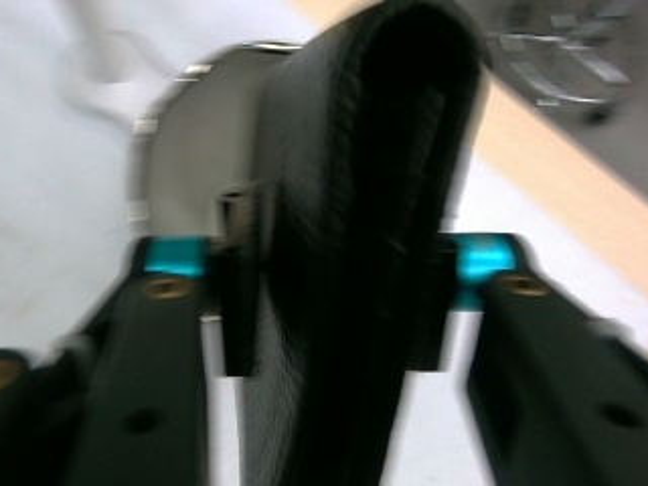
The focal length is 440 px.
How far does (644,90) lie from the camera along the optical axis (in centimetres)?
112.3

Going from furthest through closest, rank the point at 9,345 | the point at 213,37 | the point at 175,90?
the point at 213,37
the point at 9,345
the point at 175,90

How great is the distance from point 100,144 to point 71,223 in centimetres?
5.2

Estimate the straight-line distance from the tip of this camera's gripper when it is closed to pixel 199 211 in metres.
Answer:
0.12

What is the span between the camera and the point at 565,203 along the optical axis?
32.4cm

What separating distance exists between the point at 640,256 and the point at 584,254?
0.05 metres

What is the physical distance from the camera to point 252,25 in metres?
0.29

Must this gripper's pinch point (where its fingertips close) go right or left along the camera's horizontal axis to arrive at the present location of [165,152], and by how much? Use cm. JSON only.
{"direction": "left", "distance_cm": 7.0}

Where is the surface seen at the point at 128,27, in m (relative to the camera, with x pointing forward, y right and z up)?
(0.279, -0.130, 0.143)

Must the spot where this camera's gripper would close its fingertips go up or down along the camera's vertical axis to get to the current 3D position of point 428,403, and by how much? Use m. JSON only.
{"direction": "down", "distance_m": 0.088}

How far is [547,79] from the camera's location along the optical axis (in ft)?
3.55

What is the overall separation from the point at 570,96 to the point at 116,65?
1108 millimetres

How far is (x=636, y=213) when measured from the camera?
340mm

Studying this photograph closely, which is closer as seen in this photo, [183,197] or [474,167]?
[183,197]

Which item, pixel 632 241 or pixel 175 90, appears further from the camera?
pixel 632 241

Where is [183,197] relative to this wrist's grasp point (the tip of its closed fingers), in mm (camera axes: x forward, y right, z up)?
(94, -66, 31)

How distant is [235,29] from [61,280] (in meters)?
0.20

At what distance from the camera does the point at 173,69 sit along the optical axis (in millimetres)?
272

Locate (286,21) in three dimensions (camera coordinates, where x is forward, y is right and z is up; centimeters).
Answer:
(29.8, -2.6, 15.2)

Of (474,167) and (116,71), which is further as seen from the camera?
(474,167)

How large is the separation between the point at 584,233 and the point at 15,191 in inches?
14.56

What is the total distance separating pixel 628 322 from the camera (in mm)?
307

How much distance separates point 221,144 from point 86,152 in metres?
0.11

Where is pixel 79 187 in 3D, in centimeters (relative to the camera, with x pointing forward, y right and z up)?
(25.1, -14.7, 3.4)

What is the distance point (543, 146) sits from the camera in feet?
1.10

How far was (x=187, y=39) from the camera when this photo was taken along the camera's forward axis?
0.930 ft

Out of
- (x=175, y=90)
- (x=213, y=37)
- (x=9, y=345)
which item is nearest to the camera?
(x=175, y=90)
